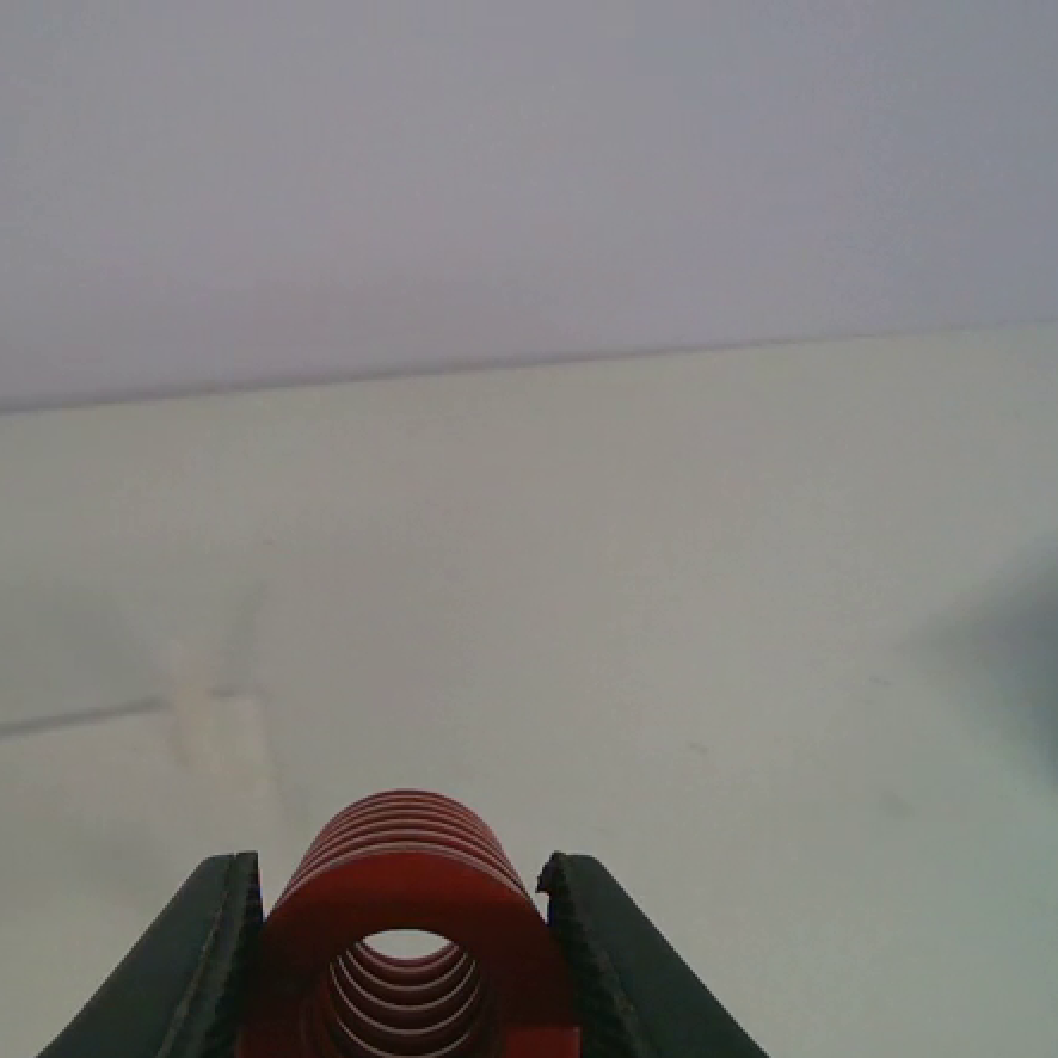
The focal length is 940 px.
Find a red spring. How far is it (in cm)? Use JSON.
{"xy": [366, 1049], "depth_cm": 8.2}
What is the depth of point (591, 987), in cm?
6.6
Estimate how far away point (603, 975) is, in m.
0.07
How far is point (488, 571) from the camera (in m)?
0.37
